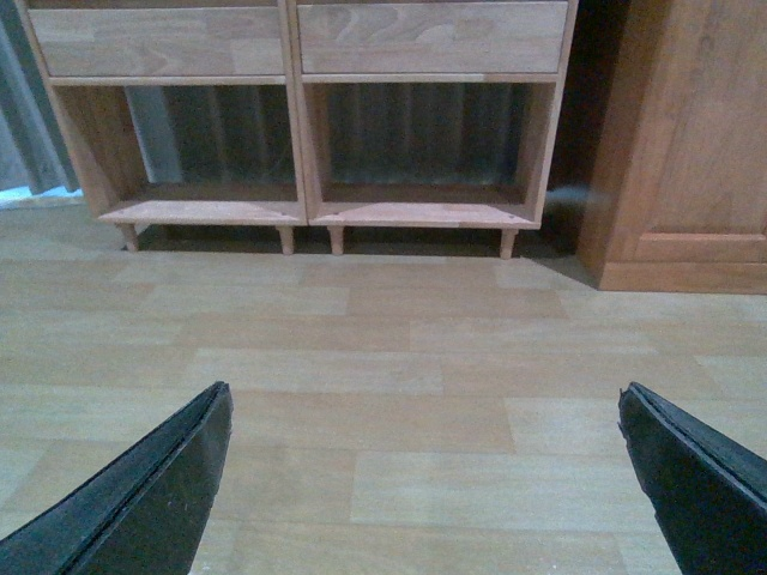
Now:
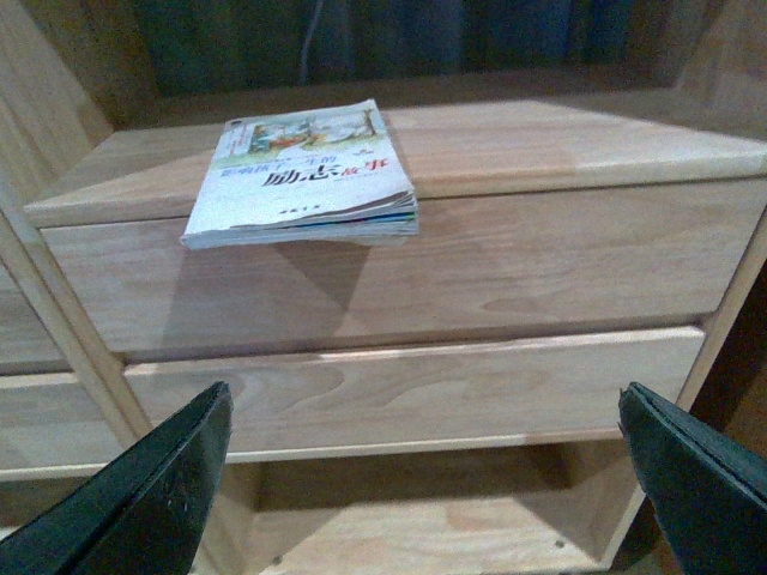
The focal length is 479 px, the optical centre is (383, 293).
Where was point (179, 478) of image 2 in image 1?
on the gripper
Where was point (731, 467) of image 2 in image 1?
on the gripper
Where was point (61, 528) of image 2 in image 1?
on the gripper
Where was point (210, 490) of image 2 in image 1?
on the gripper
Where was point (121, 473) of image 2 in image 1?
on the gripper
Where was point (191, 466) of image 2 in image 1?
on the gripper
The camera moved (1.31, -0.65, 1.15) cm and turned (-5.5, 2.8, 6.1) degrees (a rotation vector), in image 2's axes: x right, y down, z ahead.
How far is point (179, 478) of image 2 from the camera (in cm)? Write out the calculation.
Match in image 1: it moves with the camera, so can't triangulate
Depth by eye ≈ 7.8 cm
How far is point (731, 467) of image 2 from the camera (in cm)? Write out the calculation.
Match in image 1: it moves with the camera, so can't triangulate
Depth by eye ≈ 7.3 cm
